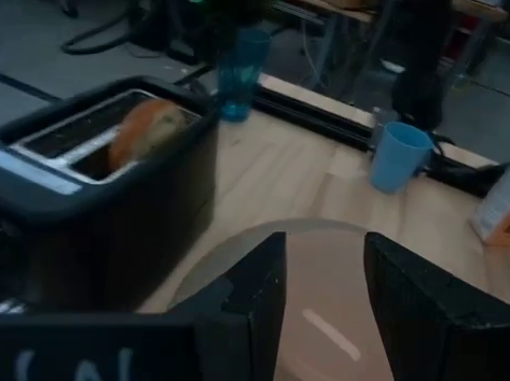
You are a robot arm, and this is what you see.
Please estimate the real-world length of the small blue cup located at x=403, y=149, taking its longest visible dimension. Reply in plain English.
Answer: A ruler laid along the small blue cup located at x=403, y=149 would read about 119 mm.
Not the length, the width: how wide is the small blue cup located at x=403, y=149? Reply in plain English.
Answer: The small blue cup located at x=403, y=149 is roughly 77 mm across.
